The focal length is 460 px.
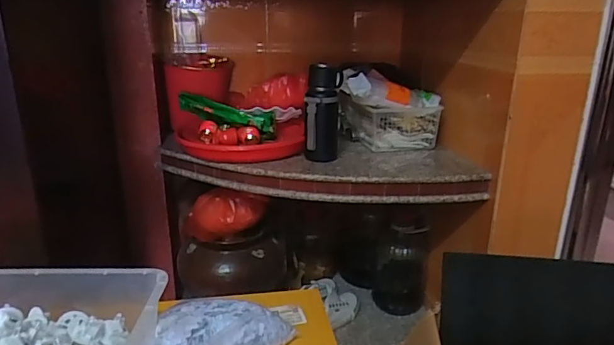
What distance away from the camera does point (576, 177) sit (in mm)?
1022

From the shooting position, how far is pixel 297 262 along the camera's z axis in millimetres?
1523

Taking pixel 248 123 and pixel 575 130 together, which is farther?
pixel 248 123

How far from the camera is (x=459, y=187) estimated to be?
3.315 feet

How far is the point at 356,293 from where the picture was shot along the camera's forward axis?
1.486m

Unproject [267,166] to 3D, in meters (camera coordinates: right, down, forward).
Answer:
(-0.095, -0.014, 1.093)

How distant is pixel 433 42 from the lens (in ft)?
4.054

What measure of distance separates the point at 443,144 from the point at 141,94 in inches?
31.92

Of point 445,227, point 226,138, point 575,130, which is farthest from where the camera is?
point 445,227

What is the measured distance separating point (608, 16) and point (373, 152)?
0.568 m

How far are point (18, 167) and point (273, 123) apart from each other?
0.612m

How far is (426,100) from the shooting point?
1182 millimetres

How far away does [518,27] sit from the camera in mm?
891

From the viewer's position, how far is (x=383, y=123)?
114.3cm

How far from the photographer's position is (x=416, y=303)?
1366mm

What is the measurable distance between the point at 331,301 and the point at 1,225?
2.863ft

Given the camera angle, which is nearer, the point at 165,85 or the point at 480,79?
the point at 480,79

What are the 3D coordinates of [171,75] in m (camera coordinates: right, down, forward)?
(-0.381, -0.273, 1.293)

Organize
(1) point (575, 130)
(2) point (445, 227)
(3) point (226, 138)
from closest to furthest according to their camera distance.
(1) point (575, 130) < (3) point (226, 138) < (2) point (445, 227)

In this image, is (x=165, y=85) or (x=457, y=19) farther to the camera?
(x=165, y=85)

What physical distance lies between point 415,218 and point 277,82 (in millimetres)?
569

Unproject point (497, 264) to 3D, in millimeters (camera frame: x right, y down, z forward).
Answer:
(310, 149, 747)

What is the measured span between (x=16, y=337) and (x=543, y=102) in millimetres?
955
